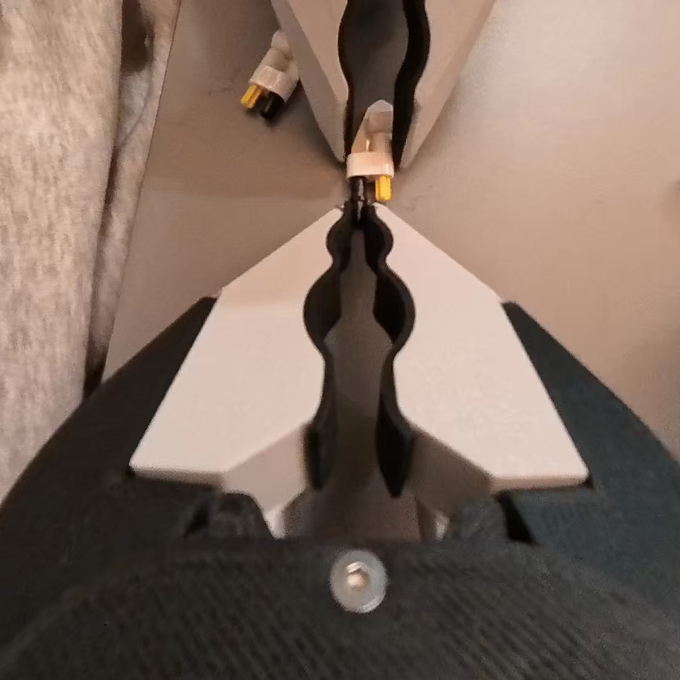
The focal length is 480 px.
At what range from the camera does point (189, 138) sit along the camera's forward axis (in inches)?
6.32

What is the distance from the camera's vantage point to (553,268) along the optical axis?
0.470ft

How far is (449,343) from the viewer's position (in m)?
0.085

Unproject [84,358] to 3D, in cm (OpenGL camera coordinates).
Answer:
(-7.6, -0.2, -15.1)

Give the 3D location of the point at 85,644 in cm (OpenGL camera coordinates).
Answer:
(-2.4, -2.7, -5.3)

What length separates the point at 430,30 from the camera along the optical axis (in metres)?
0.113

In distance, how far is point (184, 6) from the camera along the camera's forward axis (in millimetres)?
164

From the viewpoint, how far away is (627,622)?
0.052 m

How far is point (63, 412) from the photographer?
147 mm

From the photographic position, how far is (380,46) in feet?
0.506

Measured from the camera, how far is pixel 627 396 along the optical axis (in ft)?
0.456
